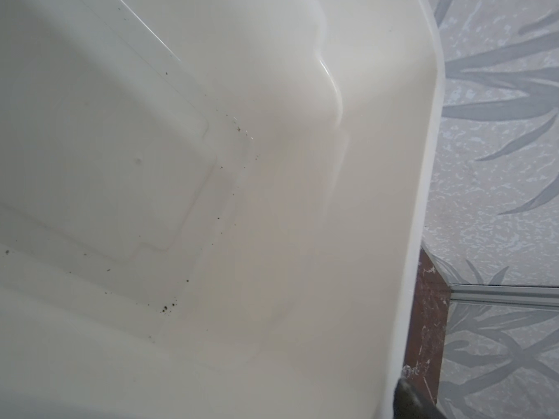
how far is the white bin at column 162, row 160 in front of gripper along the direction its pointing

17.2 cm.

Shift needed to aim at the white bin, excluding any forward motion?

Left 9.9 cm, then up 3.8 cm.

